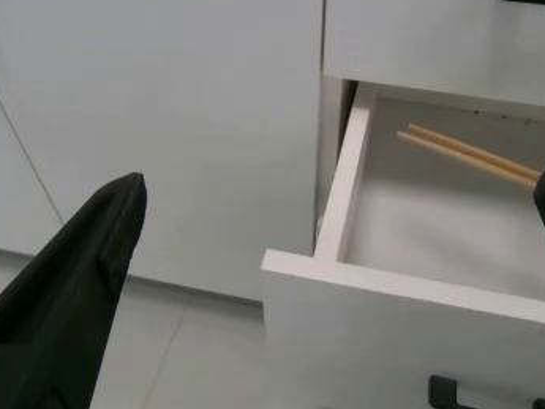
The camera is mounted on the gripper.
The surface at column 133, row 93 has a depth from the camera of 57.2 cm.
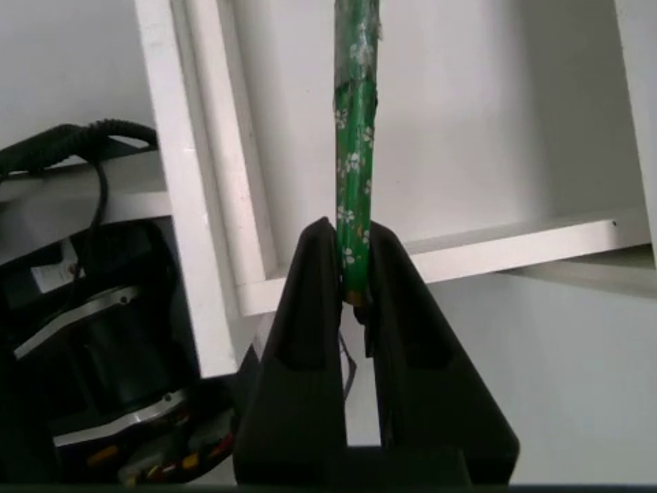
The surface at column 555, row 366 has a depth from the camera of 32.4 cm.
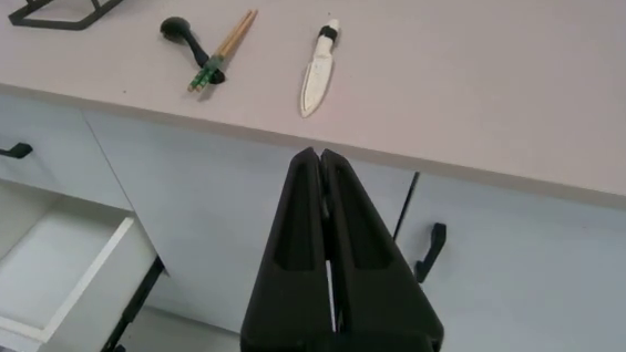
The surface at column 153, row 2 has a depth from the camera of 58.6 cm.
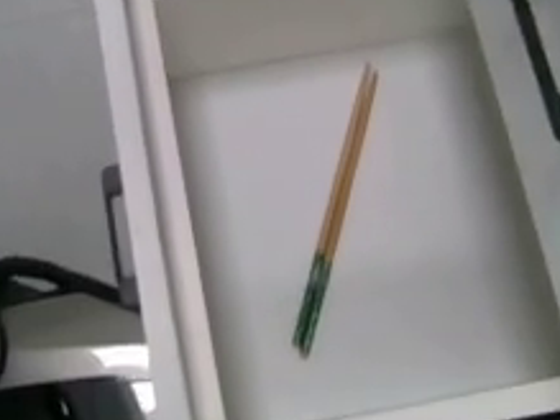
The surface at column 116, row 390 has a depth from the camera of 75.2 cm.
